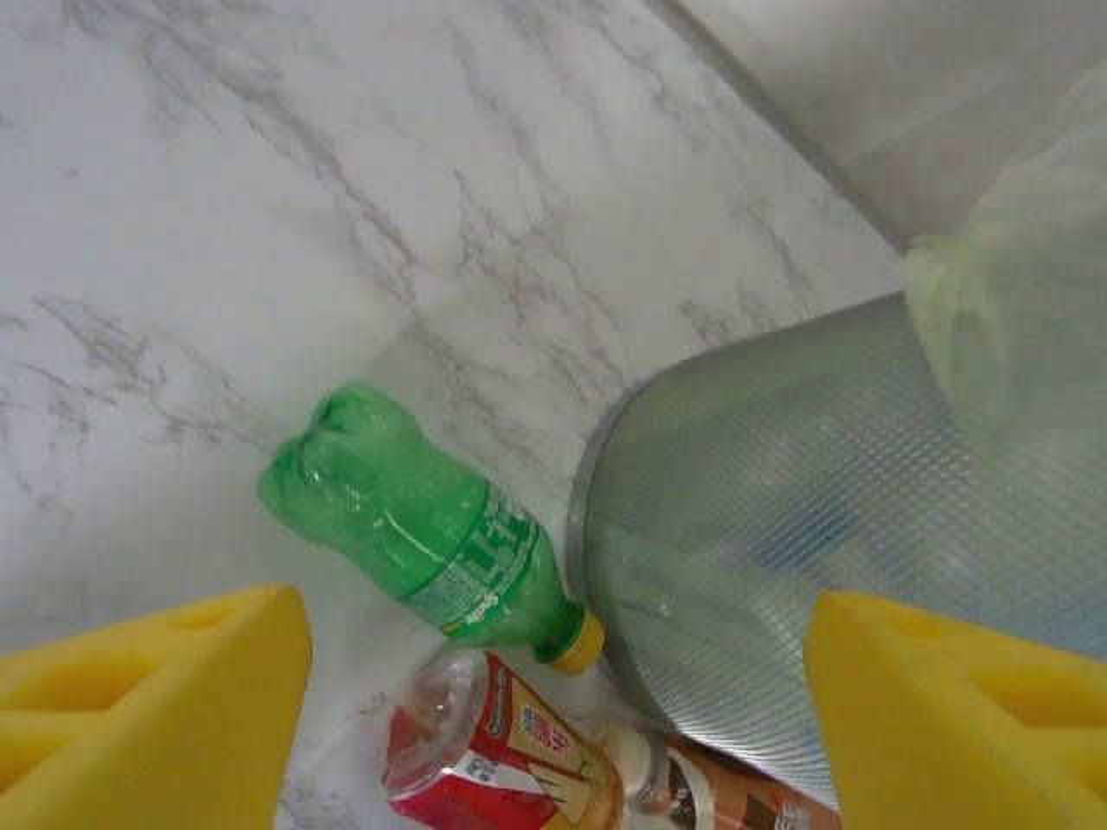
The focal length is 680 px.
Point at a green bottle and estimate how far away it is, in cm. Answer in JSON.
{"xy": [358, 485], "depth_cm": 24.4}
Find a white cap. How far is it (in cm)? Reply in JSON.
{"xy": [625, 744], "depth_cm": 32.4}
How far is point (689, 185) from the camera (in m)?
0.425
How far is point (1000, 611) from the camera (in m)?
0.160
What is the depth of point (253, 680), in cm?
8.0
